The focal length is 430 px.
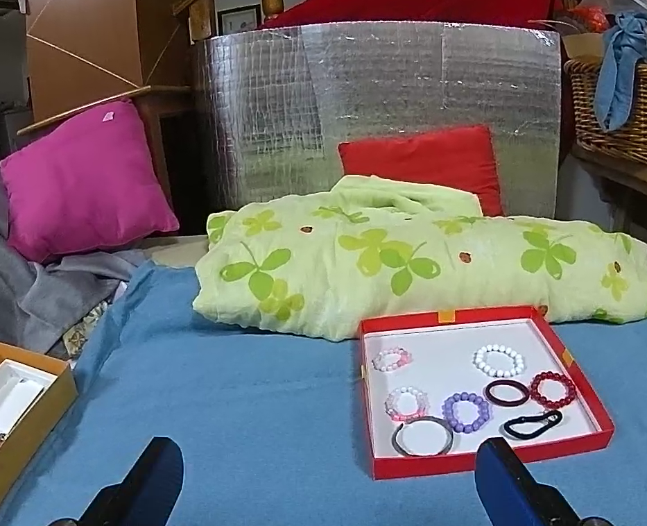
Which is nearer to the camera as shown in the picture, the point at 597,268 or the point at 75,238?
the point at 597,268

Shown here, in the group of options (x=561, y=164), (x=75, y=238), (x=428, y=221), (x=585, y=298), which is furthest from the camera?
(x=561, y=164)

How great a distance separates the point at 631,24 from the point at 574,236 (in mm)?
506

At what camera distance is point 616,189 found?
42.23 inches

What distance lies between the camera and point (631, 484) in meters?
0.302

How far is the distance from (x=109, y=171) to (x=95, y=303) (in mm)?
303

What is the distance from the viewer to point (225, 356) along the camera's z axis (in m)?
0.607

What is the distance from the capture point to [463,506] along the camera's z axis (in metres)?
0.327

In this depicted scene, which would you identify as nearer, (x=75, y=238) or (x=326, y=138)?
(x=75, y=238)

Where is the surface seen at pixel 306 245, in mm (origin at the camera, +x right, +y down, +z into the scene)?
(-26, -26, 660)

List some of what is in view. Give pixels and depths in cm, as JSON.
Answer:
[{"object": "red cushion", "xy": [419, 164], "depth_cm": 108.8}, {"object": "red tray", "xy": [464, 456], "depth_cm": 35.6}, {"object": "pink cushion", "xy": [84, 177], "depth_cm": 81.3}, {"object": "green clover-print quilt", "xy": [422, 269], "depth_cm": 61.0}]

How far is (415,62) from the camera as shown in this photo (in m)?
1.053

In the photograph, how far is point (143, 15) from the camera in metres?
0.903

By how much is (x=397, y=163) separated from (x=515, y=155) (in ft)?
1.141

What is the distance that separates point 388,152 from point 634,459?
3.078ft

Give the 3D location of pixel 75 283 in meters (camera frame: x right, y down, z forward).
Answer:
(-0.479, 0.024, 0.724)

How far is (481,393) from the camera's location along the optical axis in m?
0.463

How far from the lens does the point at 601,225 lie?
3.764 feet
